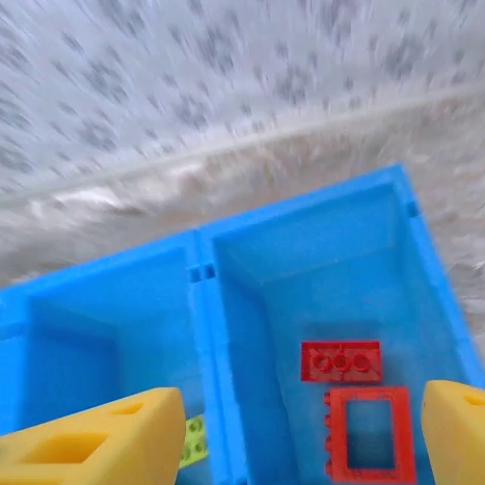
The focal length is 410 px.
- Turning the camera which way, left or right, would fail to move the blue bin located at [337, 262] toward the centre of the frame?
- left
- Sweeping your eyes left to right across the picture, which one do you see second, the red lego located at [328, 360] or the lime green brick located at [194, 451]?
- the red lego
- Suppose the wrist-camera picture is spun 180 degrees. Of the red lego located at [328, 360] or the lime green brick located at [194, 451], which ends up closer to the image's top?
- the lime green brick
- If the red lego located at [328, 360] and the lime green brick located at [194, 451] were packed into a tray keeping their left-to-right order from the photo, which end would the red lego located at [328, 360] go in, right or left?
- right
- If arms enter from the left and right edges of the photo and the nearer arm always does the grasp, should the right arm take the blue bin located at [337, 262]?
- yes
